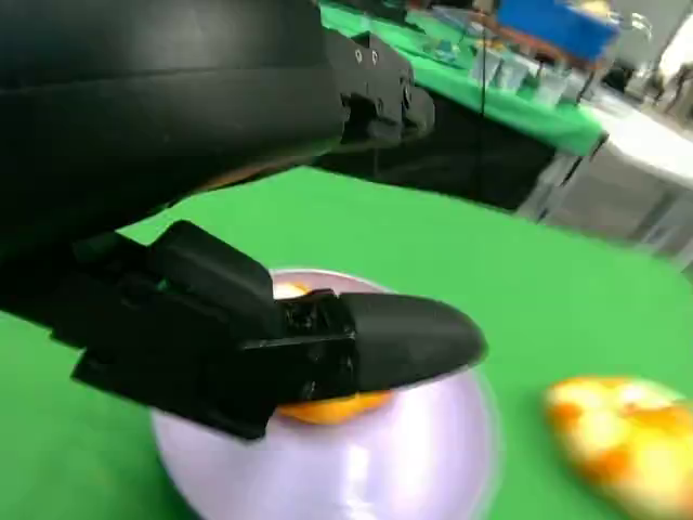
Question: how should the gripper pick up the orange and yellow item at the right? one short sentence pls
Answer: Grip it gently around its sides and lift slowly so it doesn't get squashed.

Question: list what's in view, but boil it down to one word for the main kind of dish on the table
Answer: Plate

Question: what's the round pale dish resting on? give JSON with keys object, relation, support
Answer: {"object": "round pale dish", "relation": "on", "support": "green table"}

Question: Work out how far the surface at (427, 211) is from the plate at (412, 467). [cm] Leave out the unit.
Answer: 33.9

